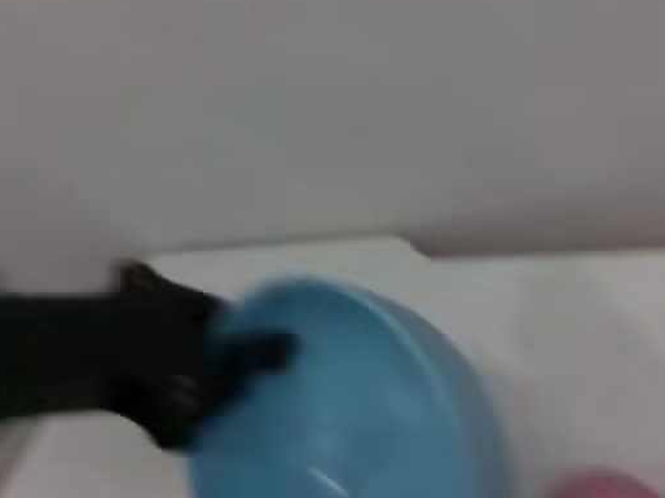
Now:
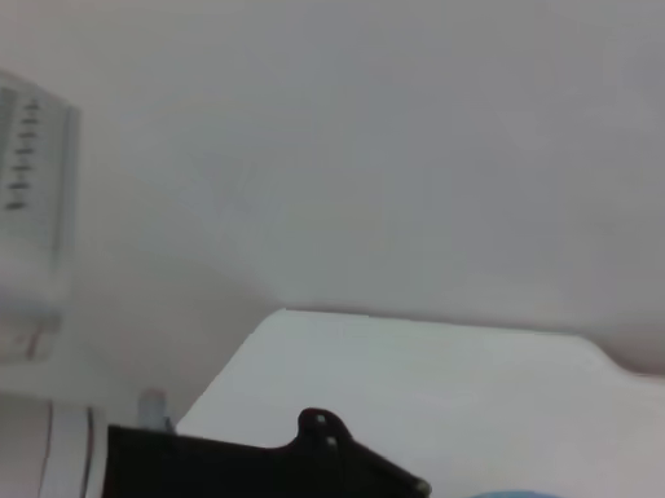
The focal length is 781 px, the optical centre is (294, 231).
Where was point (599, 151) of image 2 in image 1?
[347, 71]
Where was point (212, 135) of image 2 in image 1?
[36, 88]
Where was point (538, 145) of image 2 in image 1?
[303, 70]
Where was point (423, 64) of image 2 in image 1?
[199, 8]
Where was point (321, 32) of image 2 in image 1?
out of view
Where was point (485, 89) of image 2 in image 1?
[252, 26]
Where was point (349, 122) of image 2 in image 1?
[153, 64]
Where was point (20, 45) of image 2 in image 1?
out of view
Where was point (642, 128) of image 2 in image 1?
[372, 48]
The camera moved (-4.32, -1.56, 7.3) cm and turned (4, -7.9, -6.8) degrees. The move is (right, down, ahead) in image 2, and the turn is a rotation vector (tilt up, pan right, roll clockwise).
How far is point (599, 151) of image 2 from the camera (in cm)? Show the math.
Match in image 1: (347, 71)
Lens distortion: small
With the camera's turn undone = (347, 71) rotated by (-4, 7.9, 6.8) degrees = (471, 138)
Parallax in x = 471 - 599 = -128 px
Pixels from centre = 471 - 294 = 177 px
Depth = (focal length · move right - pixels from centre · move ahead) / parallax = (781 · (-4.32) - 177 · 7.3) / (-128) = (-3373.92 - 1292.1) / (-128) = -4666.02 / (-128) = 36.5 cm
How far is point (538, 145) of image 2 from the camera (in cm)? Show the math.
Match in image 1: (303, 70)
Lens distortion: small
With the camera's turn undone = (303, 70) rotated by (-4, 7.9, 6.8) degrees = (427, 133)
Parallax in x = 427 - 538 = -111 px
Pixels from centre = 427 - 294 = 133 px
Depth = (focal length · move right - pixels from centre · move ahead) / parallax = (781 · (-4.32) - 133 · 7.3) / (-111) = (-3373.92 - 970.9) / (-111) = -4344.82 / (-111) = 39.1 cm
